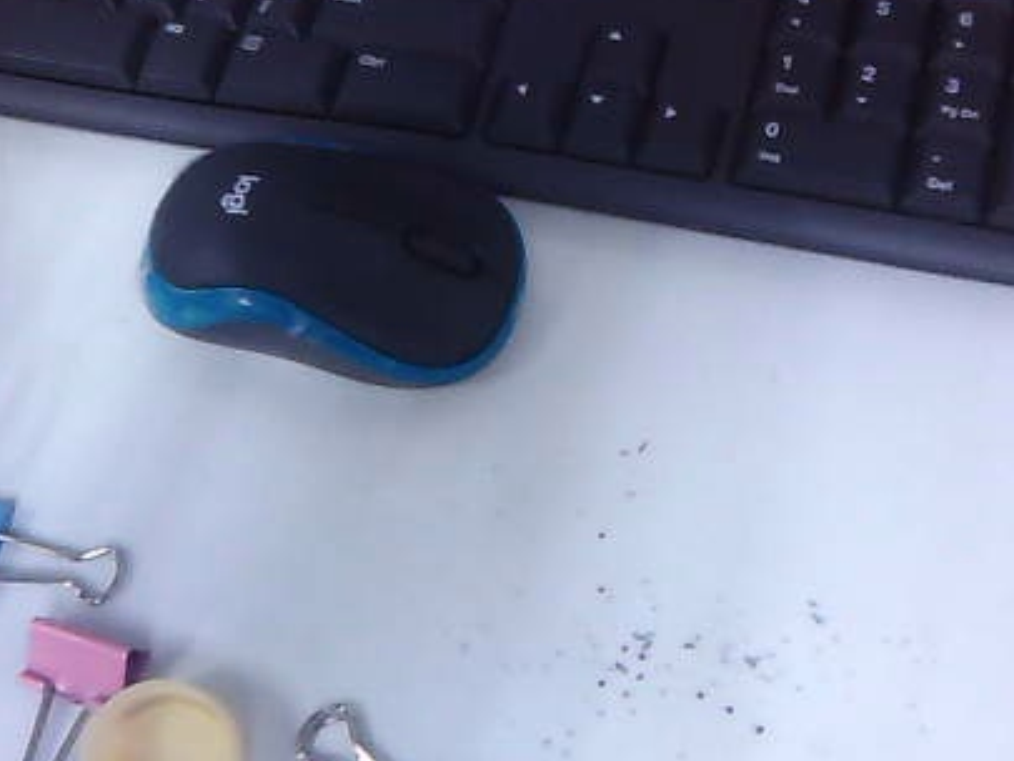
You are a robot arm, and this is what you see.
> From this photo, how wide is the mouse @ (369,266)? Tell me briefly.
About 53 mm, judging by the image.
> From the image, estimate how long the mouse @ (369,266) really is. Tell me briefly.
close to 92 mm
